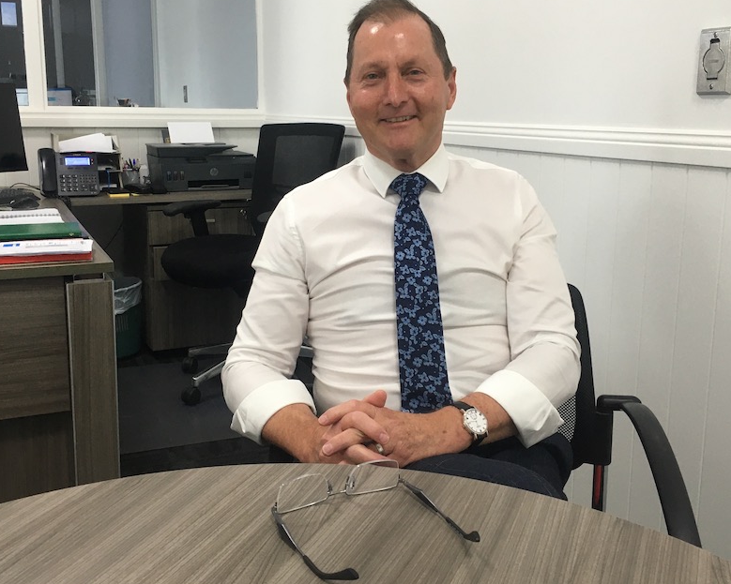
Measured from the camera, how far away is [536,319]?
142 centimetres

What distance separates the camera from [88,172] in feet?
11.0

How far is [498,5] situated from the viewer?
2188 millimetres

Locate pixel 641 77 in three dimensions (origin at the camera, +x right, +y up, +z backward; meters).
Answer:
(0.60, 0.47, -1.71)

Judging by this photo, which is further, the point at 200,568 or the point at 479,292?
the point at 479,292

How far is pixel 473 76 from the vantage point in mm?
2328

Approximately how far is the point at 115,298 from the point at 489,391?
8.21 feet

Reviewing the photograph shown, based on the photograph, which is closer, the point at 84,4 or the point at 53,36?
the point at 53,36

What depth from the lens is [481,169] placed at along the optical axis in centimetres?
155

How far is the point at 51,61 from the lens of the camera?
382 cm

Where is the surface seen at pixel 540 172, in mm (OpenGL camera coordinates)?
(464, 317, -2066)

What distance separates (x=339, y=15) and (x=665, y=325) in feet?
6.93

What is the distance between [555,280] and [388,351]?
33cm

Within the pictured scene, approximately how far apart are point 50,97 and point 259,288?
2852 millimetres

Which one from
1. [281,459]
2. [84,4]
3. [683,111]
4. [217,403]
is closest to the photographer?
[281,459]

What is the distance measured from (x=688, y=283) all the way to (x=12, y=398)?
1589 mm

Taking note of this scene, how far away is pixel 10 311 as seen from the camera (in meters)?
1.87

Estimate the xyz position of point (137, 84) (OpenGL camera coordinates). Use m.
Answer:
(-1.53, 1.39, -5.23)

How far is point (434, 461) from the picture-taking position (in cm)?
117

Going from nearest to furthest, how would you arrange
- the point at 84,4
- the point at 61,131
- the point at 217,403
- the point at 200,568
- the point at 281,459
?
the point at 200,568 < the point at 281,459 < the point at 217,403 < the point at 61,131 < the point at 84,4

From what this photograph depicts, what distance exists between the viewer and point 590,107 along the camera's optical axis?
73.6 inches

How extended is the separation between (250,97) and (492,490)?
3937mm

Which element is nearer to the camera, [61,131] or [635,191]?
[635,191]
